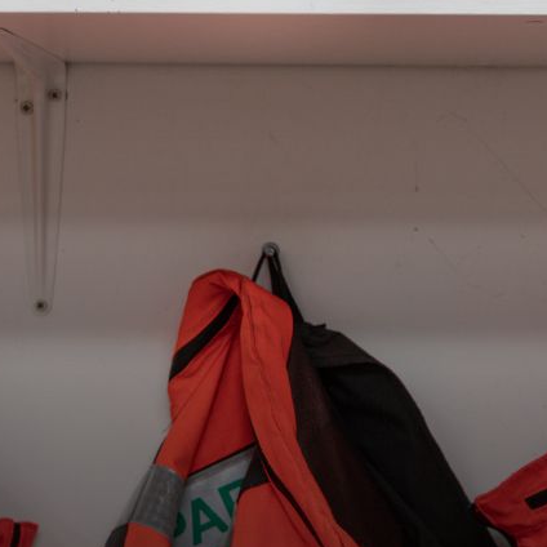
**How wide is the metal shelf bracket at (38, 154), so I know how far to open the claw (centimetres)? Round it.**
about 3 cm

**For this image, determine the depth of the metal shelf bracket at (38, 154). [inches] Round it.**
about 40 in

